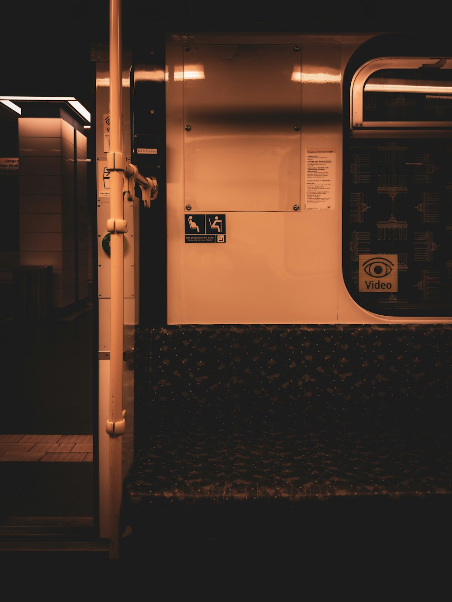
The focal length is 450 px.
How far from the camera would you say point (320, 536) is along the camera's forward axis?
166 centimetres

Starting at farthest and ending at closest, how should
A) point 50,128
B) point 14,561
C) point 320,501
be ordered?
1. point 50,128
2. point 14,561
3. point 320,501

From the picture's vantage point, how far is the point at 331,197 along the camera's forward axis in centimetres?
222

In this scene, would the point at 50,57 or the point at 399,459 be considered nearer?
the point at 399,459

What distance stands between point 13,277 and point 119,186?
7873 mm

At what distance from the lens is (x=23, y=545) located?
2080 millimetres

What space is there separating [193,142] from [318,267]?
2.85 ft

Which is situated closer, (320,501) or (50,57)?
(320,501)

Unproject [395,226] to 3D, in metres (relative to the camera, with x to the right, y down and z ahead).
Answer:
(0.86, -0.38, 2.28)

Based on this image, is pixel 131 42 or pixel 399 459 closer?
pixel 399 459

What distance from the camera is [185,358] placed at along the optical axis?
2.12 m

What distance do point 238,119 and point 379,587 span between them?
7.05 feet

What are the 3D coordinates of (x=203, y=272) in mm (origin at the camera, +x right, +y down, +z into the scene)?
(-111, -142, 2242)

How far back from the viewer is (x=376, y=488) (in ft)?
5.34

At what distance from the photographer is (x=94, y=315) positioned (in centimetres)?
215

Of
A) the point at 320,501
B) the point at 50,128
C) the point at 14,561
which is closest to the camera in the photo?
the point at 320,501

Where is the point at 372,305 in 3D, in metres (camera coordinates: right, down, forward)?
(0.74, 0.02, 2.28)

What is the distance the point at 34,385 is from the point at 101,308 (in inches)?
119

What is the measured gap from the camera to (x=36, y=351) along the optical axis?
20.2 ft

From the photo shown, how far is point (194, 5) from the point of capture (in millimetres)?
1940

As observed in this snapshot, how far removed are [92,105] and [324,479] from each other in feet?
6.25

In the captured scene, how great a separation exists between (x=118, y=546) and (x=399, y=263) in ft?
5.90

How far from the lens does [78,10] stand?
1903 millimetres
